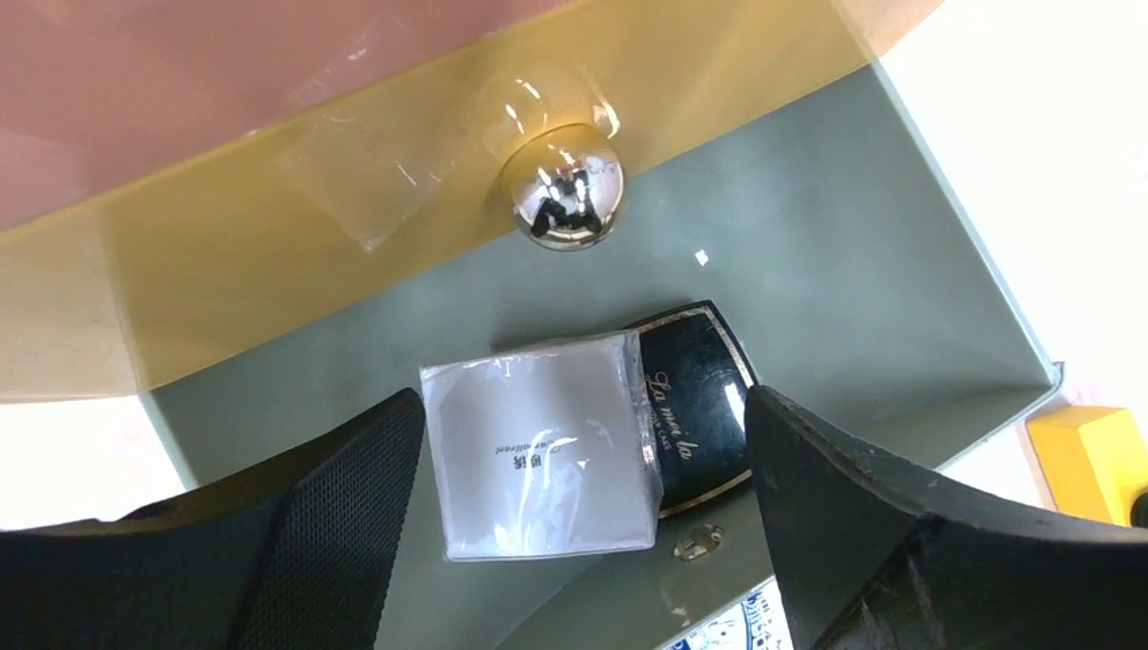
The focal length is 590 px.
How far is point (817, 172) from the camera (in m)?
0.187
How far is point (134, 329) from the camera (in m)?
0.099
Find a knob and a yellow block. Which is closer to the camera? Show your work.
Knob: pixel (563, 179), depth ≈ 10.0 cm
Yellow block: pixel (1086, 436), depth ≈ 23.0 cm
Compare the depths: 10.0 < 23.0
Closer to the camera: knob
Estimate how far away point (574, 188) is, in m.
0.101
